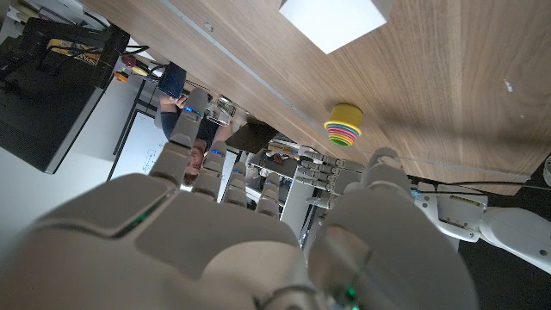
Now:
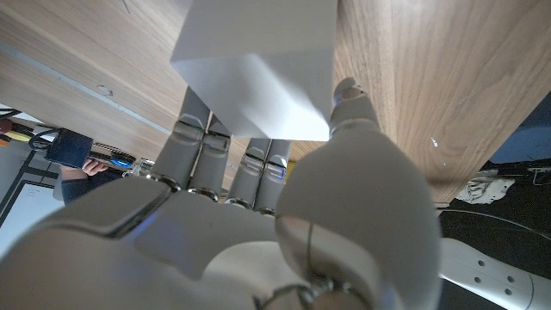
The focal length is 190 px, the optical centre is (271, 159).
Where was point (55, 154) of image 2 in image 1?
[164, 85]
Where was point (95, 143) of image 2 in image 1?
[186, 79]
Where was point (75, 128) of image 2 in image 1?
[178, 62]
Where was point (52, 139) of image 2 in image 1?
[160, 74]
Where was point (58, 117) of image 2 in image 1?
[170, 52]
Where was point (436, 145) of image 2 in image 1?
[510, 89]
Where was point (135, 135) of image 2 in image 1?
[220, 70]
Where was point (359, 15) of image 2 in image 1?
out of view
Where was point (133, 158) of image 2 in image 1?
[213, 95]
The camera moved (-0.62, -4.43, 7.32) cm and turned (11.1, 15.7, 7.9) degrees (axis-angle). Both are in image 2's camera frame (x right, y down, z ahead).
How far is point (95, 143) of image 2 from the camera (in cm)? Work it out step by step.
Match in image 1: (186, 79)
Lens distortion: small, but non-square pixels can throw off triangulation
Estimated depth: about 69.1 cm
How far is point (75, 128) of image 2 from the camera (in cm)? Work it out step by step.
Match in image 1: (178, 62)
Lens distortion: small, but non-square pixels can throw off triangulation
Estimated depth: about 41.9 cm
